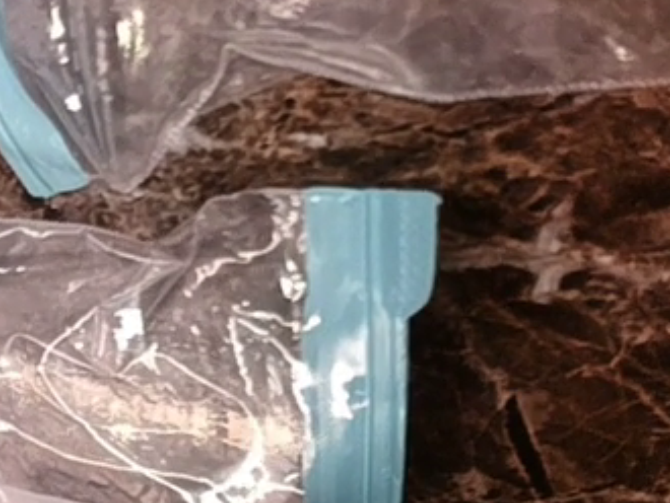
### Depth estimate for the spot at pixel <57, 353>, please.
4.1 inches

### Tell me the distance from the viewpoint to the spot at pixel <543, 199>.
3.3 inches

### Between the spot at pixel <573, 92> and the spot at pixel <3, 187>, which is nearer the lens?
the spot at pixel <573, 92>

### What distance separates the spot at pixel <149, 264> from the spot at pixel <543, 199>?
2.1 inches

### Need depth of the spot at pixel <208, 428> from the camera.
3.9 inches

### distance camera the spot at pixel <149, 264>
3.8 inches

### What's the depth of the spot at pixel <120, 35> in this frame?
3.6 inches

